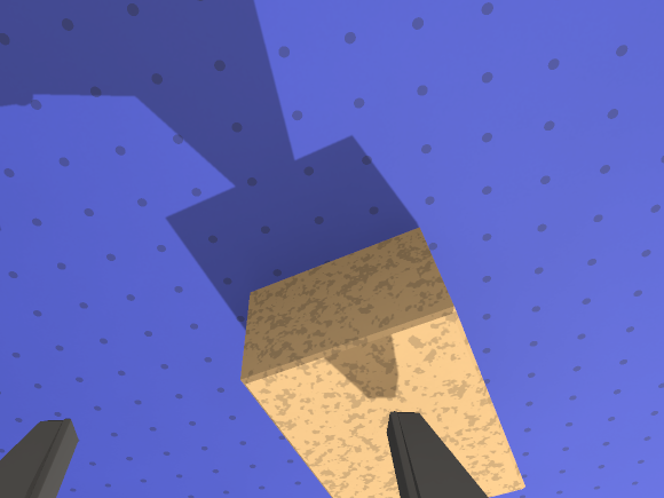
[request] In the eye-in-hand camera, how far vertically is the box at (369, 366) from the gripper's approach line?
[reply] up by 1.0 cm
[request] Say how the jaws should travel, in their own frame, to arrive at pixel (167, 23).
[reply] left by 1.0 cm; up by 6.7 cm; forward by 3.5 cm
[request] how far sideways is the box at (369, 366) from the tool tip
[reply] right by 2.7 cm
[request] Does reaching pixel (640, 337) mean moving the hand left or right?
[reply] right
[request] What direction, left or right, puts the gripper in line with pixel (646, 404)?
[reply] right
